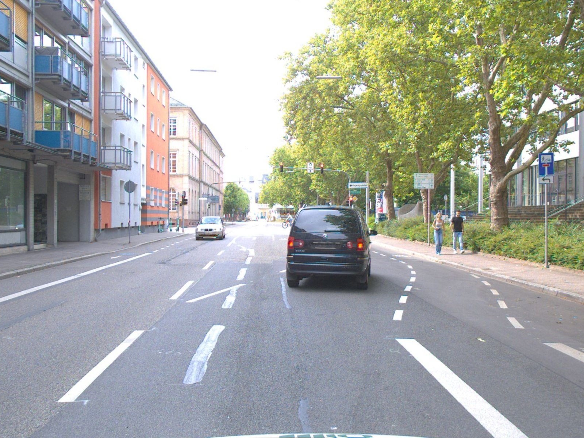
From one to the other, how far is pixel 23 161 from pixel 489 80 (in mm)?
18088

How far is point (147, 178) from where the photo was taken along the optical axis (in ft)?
144

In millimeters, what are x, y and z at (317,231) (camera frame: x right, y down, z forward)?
(503, 241, 11897)

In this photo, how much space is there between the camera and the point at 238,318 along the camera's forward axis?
29.1 ft

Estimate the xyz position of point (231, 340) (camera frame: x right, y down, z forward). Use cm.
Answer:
(-75, 144, 732)

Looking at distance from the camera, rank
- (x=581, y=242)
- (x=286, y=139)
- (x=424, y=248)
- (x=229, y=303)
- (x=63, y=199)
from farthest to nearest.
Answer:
(x=286, y=139)
(x=63, y=199)
(x=424, y=248)
(x=581, y=242)
(x=229, y=303)

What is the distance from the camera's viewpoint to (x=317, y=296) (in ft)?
37.0

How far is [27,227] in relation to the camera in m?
22.6

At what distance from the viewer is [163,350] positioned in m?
6.73

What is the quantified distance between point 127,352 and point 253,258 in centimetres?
1406

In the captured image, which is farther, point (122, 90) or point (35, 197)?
point (122, 90)

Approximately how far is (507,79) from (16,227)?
60.2 feet

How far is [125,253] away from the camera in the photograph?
25.3 meters

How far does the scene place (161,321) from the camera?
28.2 feet

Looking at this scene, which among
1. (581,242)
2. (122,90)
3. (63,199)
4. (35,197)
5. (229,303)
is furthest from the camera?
(122,90)

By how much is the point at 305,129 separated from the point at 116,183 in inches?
506

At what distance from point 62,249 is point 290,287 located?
15.9 m

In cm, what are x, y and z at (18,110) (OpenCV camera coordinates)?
(-1012, -382, 2183)

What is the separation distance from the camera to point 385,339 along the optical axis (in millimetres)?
7449

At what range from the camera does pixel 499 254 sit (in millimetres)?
21408

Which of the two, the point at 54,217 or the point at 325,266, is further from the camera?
the point at 54,217

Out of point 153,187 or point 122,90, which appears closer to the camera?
point 122,90

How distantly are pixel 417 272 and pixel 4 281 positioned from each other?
1088cm
